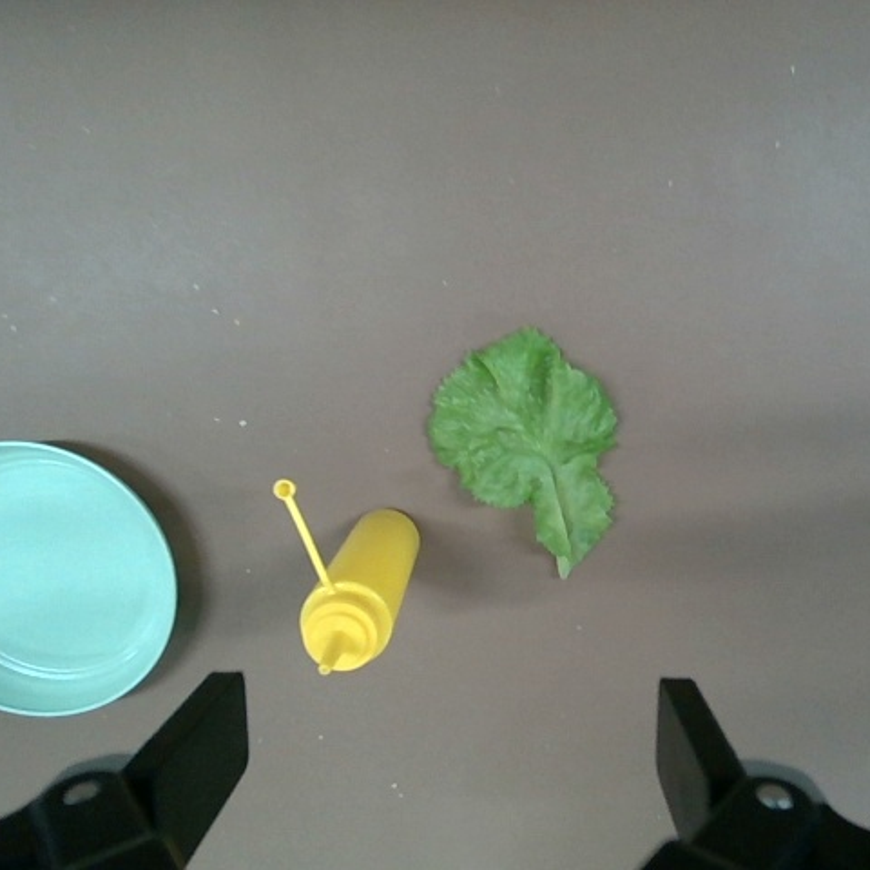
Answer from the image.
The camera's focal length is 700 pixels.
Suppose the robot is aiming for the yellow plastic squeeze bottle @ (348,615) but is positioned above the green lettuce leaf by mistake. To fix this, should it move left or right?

left

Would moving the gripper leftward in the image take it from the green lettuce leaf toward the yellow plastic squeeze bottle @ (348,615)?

yes

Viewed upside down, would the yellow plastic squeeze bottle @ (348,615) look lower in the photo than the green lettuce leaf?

no

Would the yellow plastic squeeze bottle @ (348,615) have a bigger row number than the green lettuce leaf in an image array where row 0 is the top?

yes

